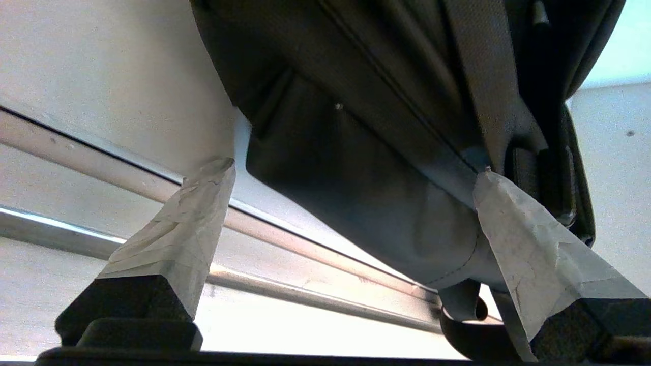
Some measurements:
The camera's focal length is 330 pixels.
1. So how far away from us is point (596,156) in this picture? Use meters.
That's 0.618 m.
2. What's the distance between point (602,202) and point (622,124)? Use meters.
Just about 0.159 m.
3. Any idea how far point (620,82) is from point (578,110)? Use meters.
Around 0.076 m, point to point.
4. Could you estimate how far point (620,82) is from the camera? Use meters.
It's 0.625 m away.
